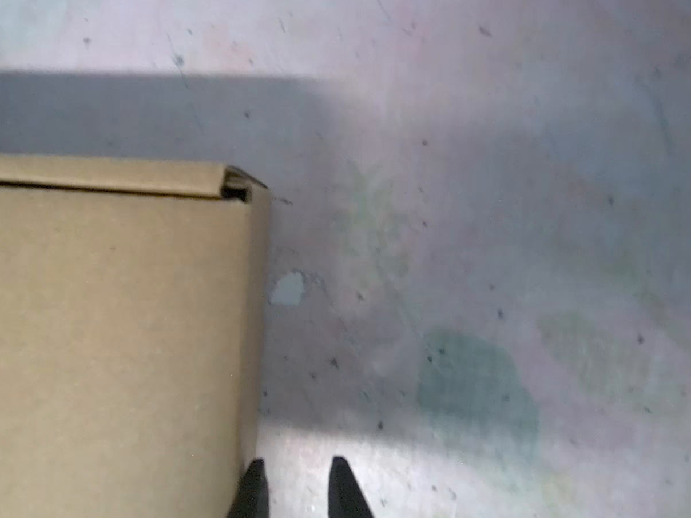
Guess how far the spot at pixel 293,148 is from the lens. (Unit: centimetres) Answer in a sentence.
From where the picture was taken, the spot at pixel 293,148 is about 11.6 cm away.
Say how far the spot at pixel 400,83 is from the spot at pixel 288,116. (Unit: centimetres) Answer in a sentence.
A string stretched from the spot at pixel 400,83 to the spot at pixel 288,116 would measure 3.4 cm.
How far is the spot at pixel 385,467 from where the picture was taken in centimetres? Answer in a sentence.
From where the picture was taken, the spot at pixel 385,467 is about 12.4 cm away.
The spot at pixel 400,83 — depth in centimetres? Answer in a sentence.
The estimated depth of the spot at pixel 400,83 from the camera is 11.5 cm.
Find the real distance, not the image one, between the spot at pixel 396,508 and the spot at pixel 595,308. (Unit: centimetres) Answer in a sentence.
The spot at pixel 396,508 and the spot at pixel 595,308 are 8.2 cm apart.
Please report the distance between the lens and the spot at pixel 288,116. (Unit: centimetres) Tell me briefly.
The spot at pixel 288,116 sits 11.5 cm from the camera.
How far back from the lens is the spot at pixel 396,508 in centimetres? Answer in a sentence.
In this image, the depth of the spot at pixel 396,508 is roughly 12.6 cm.
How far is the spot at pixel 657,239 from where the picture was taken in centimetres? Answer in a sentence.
Seen from the camera, the spot at pixel 657,239 lies at a depth of 12.0 cm.
